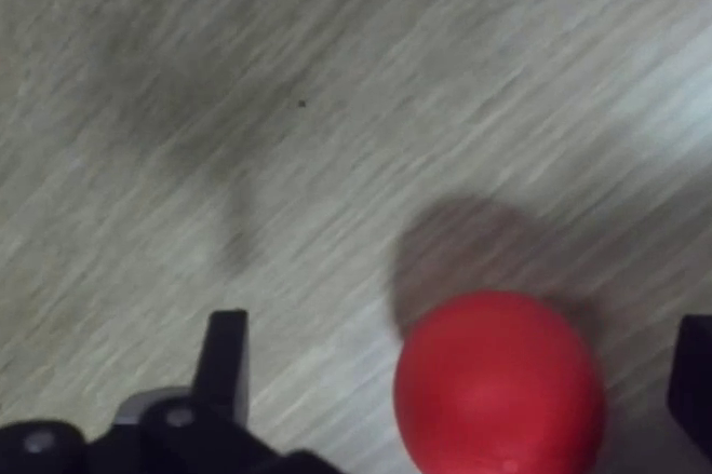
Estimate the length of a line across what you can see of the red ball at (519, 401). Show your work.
True size ~ 3.8 cm
Edges: (393, 401), (605, 401)
Apparent size = 605 - 393 = 212 px
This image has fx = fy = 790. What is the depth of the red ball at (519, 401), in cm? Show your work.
Depth = focal length * true size / apparent size = 790 * 3.8 / 212 = 14.2 cm
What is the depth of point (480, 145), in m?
0.157
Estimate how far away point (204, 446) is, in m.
0.108
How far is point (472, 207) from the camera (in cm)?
16.2
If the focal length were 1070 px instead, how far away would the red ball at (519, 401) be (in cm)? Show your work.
Depth = focal length * true size / apparent size = 1070 * 3.8 / 212 = 19.2 cm
